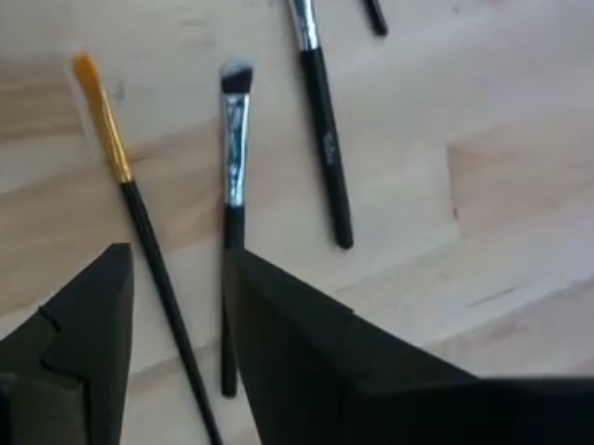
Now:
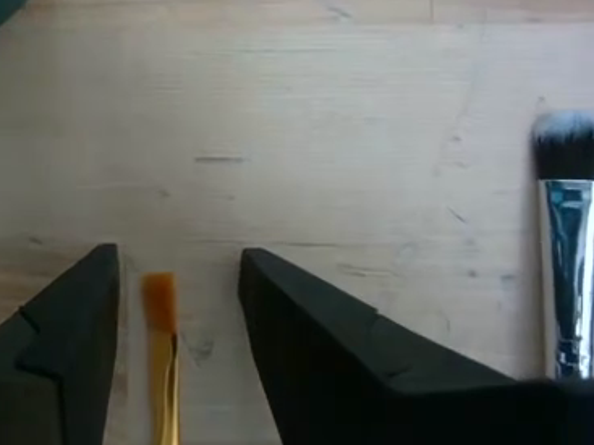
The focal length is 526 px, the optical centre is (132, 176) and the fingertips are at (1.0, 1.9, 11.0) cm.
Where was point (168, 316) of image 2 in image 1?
[94, 81]
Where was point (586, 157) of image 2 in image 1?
out of view
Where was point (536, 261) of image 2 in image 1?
out of view
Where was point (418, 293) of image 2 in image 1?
[226, 26]
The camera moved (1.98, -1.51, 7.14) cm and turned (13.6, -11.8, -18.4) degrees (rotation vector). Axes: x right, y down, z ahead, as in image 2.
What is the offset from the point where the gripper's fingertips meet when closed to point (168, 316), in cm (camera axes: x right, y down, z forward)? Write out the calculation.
In image 1: (94, 81)
Lens distortion: small
Without the rotation = (94, 81) rotated by (-13.6, 11.8, 18.4) degrees = (213, 215)
Parallax in y = 215 - 316 = -101 px
Pixels from centre = 215 - 176 = 39 px
Depth = (focal length * move down - pixels from centre * move ahead) / parallax = (526 * (-1.51) - 39 * 7.14) / (-101) = (-794.26 - 278.46) / (-101) = -1072.72 / (-101) = 10.6 cm
Right of the camera = (x - centre x) * depth / focal length = (168 - 132) * 10.6 / 526 = 0.7 cm
Down from the camera = (y - centre y) * depth / focal length = (316 - 176) * 10.6 / 526 = 2.8 cm
From the fingertips = (right, down, depth) - fingertips = (0.7, 2.8, 10.6) - (1.0, 1.9, 11.0) = (-0.3, 0.9, -0.4) cm
Is that point where the fingertips would close? yes
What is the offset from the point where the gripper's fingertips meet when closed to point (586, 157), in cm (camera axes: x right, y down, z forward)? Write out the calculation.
In image 1: out of view, so can't triangulate
Depth ~ 10.2 cm
Right of the camera = (x - centre x) * depth / focal length = (586 - 132) * 10.2 / 526 = 8.8 cm
Down from the camera = (y - centre y) * depth / focal length = (157 - 176) * 10.2 / 526 = -0.4 cm
From the fingertips = (right, down, depth) - fingertips = (8.8, -0.4, 10.2) - (1.0, 1.9, 11.0) = (7.8, -2.3, -0.8) cm
Is that point where the fingertips would close? no
